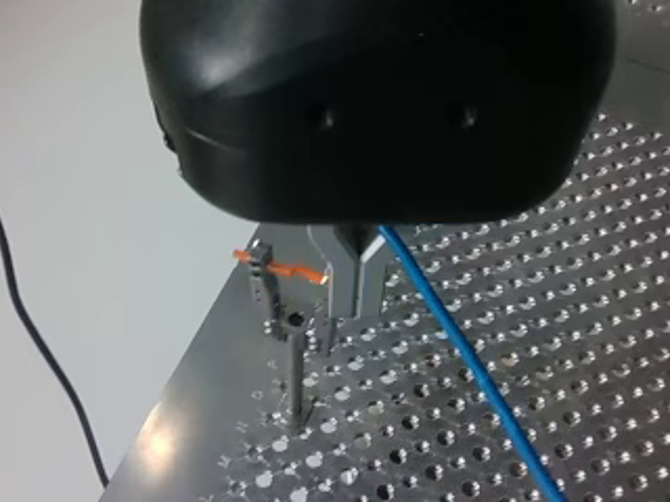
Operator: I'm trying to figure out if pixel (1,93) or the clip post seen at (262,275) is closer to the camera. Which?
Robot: The clip post seen at (262,275)
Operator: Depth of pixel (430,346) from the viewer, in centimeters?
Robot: 37.3cm
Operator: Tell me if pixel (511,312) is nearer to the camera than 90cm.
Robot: Yes
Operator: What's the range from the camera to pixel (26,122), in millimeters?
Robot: 468mm
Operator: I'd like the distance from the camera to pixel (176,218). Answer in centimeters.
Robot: 42.7cm
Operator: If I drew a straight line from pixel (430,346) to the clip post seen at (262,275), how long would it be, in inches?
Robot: 7.3in
